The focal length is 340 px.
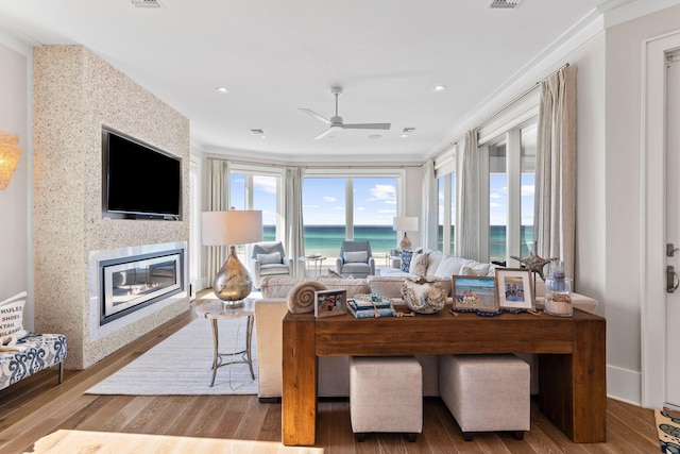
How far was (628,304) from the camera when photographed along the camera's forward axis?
2367 mm

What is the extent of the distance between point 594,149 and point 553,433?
2.00m

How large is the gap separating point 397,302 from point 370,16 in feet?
6.77

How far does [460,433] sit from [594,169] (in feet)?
6.94

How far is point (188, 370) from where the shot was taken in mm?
2971

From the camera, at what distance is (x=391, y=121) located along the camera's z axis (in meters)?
5.05

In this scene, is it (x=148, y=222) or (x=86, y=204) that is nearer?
(x=86, y=204)

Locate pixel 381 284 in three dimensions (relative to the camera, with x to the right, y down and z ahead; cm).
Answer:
(31, 43, 250)

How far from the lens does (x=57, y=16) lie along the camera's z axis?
2.51m

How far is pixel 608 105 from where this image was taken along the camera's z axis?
2424mm

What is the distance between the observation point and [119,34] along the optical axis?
2.74 metres

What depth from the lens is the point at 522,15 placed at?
2.45 metres

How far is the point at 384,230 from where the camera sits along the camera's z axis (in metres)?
15.4

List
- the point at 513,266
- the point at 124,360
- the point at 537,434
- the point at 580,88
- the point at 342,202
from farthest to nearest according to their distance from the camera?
the point at 342,202 → the point at 513,266 → the point at 124,360 → the point at 580,88 → the point at 537,434

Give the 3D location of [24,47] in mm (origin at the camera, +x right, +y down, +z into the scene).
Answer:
(-2667, -1520, 2861)

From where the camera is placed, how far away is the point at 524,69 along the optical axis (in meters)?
3.30

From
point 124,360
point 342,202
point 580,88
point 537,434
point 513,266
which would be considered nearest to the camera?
point 537,434

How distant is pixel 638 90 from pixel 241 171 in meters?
6.44

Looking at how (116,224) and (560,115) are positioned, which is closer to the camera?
(560,115)

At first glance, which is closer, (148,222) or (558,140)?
(558,140)

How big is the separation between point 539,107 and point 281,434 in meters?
3.35

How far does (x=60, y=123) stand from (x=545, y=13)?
13.1ft

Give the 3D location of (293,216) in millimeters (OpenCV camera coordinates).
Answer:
(-1027, -236, 7508)
